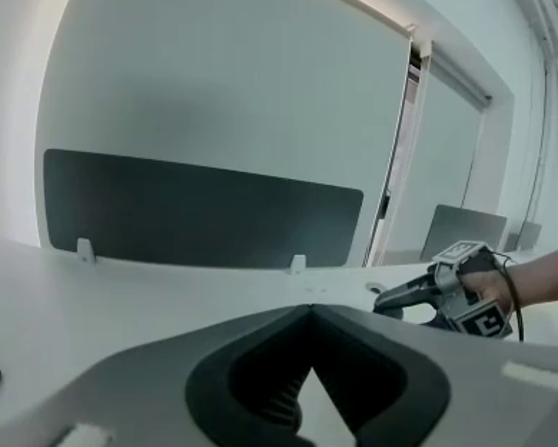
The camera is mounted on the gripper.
Compute the depth of point (487,196) in camera coordinates. (Unit: centimeters) Spell it out. Ninety-nine centimetres.
Give me the depth of point (192,37). (Unit: centimeters) Spell it out. Forty-nine centimetres.
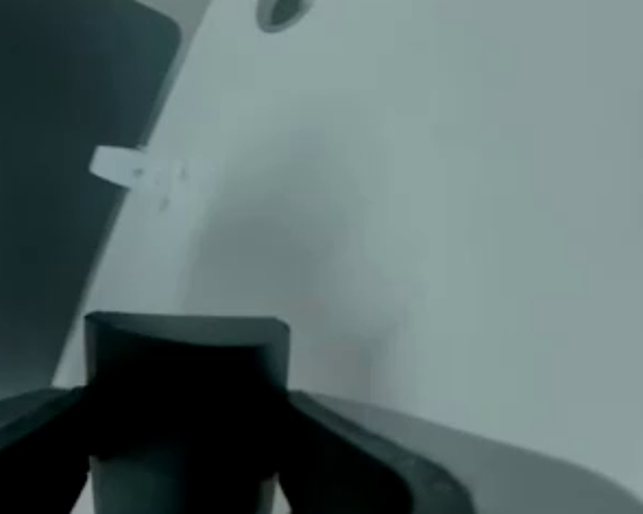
Compute the depth of the case at (182,499) in camera coordinates. (Unit: centimeters) Spell it out. Eight centimetres.
Give me the depth of point (467,397). (Unit: centimeters) Spell it out. Fourteen centimetres.
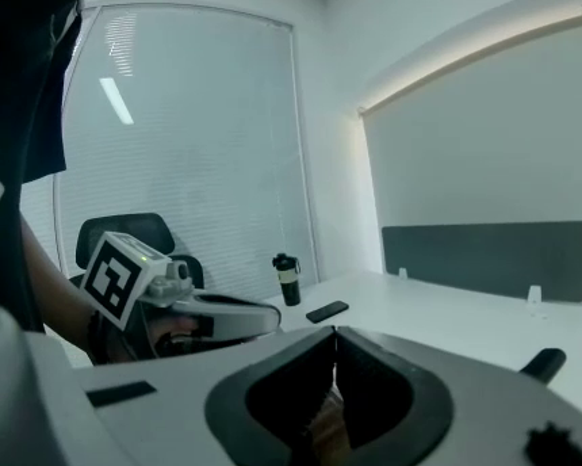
Compute the depth of point (264,126) in camera coordinates. (Unit: centimeters) Spell it out. Ninety-eight centimetres.
Give me the depth of point (241,237). (Unit: centimeters) Spell it out. Ninety-five centimetres.
